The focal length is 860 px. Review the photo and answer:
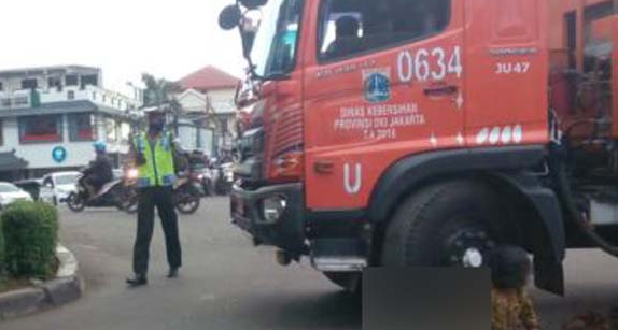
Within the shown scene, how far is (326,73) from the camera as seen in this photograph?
5.70 metres

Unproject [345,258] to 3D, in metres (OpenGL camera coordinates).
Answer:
(0.24, -0.62, -5.68)

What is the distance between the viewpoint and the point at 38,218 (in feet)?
24.5

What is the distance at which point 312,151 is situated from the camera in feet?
18.6

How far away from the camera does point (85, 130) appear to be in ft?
163

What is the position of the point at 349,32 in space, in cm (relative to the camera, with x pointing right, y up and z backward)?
(27, 89, -579)

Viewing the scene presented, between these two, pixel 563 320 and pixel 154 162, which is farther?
pixel 154 162

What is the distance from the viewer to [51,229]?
7.63m

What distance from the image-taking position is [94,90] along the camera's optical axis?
50.2 m

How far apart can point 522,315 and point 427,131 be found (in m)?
1.34

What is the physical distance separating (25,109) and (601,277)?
46.2 m

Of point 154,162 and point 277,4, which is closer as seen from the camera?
point 277,4

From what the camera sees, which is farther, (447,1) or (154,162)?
(154,162)

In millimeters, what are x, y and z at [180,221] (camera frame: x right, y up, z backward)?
(-2077, -922, -13895)

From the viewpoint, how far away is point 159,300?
7234 millimetres

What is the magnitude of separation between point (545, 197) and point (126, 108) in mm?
50910

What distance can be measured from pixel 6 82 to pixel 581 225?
5632cm

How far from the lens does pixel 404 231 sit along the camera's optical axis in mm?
5601

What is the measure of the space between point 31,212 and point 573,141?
4.54 m

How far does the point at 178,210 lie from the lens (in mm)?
15348

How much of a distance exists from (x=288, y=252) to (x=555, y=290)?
6.26ft
